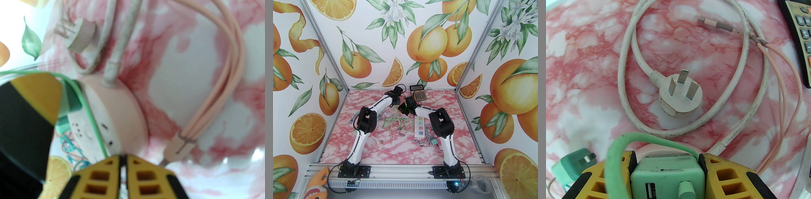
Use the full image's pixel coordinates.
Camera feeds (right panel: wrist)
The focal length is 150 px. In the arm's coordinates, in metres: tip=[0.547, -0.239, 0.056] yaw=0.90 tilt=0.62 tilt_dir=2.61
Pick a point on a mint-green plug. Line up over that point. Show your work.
Mint-green plug: at (666, 172)
Where the gripper would land: (665, 140)
Offset right in the picture ~ 0.006 m
Offset up in the picture ~ 0.002 m
Picture right, in the arm's axes = (cos(yaw), sin(yaw)) = (cos(0.90), sin(0.90)) = (0.622, 0.783)
Picture up, in the arm's axes = (-sin(yaw), cos(yaw)) = (-0.783, 0.622)
Move = offset right * picture right + offset up * picture up = 0.006 * (0.622, 0.783) + 0.002 * (-0.783, 0.622) = (0.002, 0.006) m
Target = tip + move = (0.547, -0.239) + (0.002, 0.006) = (0.549, -0.233) m
Length of the move = sqrt(0.002**2 + 0.006**2) = 0.006 m
Lined up before moving (within 0.02 m)? 0.006 < 0.02, so yes
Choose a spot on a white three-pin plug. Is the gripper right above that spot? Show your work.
White three-pin plug: at (681, 95)
Where the gripper would land: (665, 140)
Offset right in the picture ~ 0.015 m
Offset up in the picture ~ 0.041 m
Picture right, in the arm's axes = (cos(yaw), sin(yaw)) = (cos(0.90), sin(0.90)) = (0.622, 0.783)
Picture up, in the arm's axes = (-sin(yaw), cos(yaw)) = (-0.783, 0.622)
Move = offset right * picture right + offset up * picture up = 0.015 * (0.622, 0.783) + 0.041 * (-0.783, 0.622) = (-0.023, 0.037) m
Target = tip + move = (0.547, -0.239) + (-0.023, 0.037) = (0.524, -0.202) m
Length of the move = sqrt((-0.023)**2 + 0.037**2) = 0.044 m
Lined up (within 0.02 m)? 0.044 >= 0.02, so no
